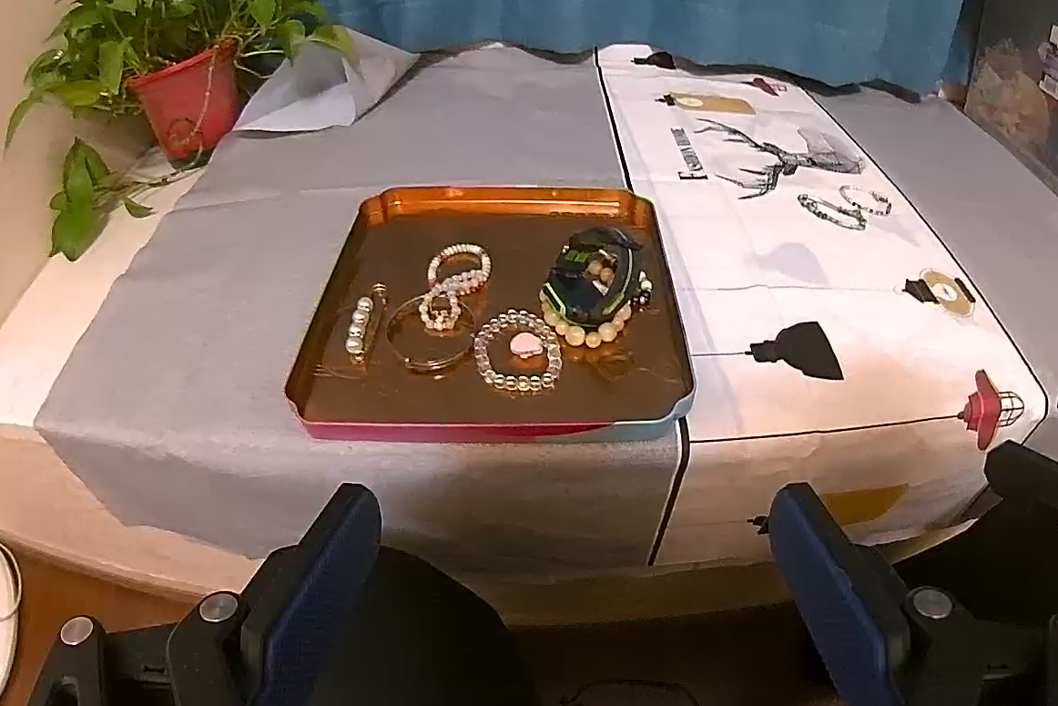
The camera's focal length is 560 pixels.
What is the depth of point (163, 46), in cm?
46.6
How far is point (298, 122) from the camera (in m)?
0.619
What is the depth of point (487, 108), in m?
0.656
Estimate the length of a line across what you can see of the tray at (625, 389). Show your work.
Physical size ~ 26.1 cm
Opposite edges: (314, 314), (678, 314)
Size in the image = 678 - 314 = 364 px
